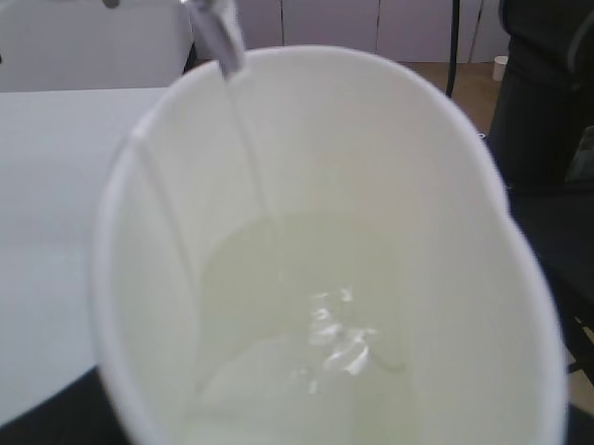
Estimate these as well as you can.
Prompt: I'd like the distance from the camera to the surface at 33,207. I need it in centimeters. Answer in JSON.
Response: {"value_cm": 42.5}

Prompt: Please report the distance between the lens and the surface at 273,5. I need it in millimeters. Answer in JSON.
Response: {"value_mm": 2161}

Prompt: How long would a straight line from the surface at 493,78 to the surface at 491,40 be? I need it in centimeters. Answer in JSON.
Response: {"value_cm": 20.8}

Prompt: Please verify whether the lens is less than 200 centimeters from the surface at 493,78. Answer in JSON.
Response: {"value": false}

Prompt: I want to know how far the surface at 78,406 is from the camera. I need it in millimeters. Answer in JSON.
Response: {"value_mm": 75}

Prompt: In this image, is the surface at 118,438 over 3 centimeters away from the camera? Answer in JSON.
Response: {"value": true}

